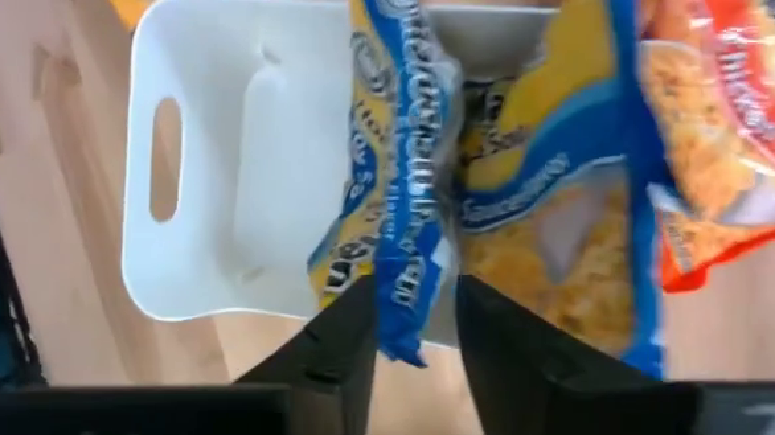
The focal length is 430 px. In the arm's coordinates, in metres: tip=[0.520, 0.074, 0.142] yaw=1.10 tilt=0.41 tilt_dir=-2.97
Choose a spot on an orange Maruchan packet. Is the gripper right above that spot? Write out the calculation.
Orange Maruchan packet: pixel (726, 36)
Going straight down, the gripper lands at: (466, 252)
Gap right in the picture ≈ 0.106 m
Gap up in the picture ≈ 0.093 m
Picture right, in the arm's axes = (cos(yaw), sin(yaw)) = (cos(1.10), sin(1.10)) = (0.454, 0.891)
Picture up, in the arm's axes = (-sin(yaw), cos(yaw)) = (-0.891, 0.454)
Move = gap right × picture right + gap up × picture up = 0.106 × (0.454, 0.891) + 0.093 × (-0.891, 0.454) = (-0.035, 0.137) m
New position = tip + move = (0.520, 0.074) + (-0.035, 0.137) = (0.485, 0.211) m
Distance to move = √((-0.035)² + 0.137²) = 0.141 m
Lined up (within 0.02 m)? 0.141 ≥ 0.02, so no
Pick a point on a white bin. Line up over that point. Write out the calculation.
White bin: pixel (279, 134)
Going straight down, the gripper lands at: (466, 252)
Gap right in the picture ≈ -0.105 m
Gap up in the picture ≈ 0.065 m
Picture right, in the arm's axes = (cos(yaw), sin(yaw)) = (cos(1.10), sin(1.10)) = (0.454, 0.891)
Picture up, in the arm's axes = (-sin(yaw), cos(yaw)) = (-0.891, 0.454)
Move = gap right × picture right + gap up × picture up = -0.105 × (0.454, 0.891) + 0.065 × (-0.891, 0.454) = (-0.106, -0.064) m
New position = tip + move = (0.520, 0.074) + (-0.106, -0.064) = (0.414, 0.010) m
Distance to move = √((-0.106)² + (-0.064)²) = 0.124 m
Lined up to begin with (within 0.02 m)? 0.124 ≥ 0.02, so no
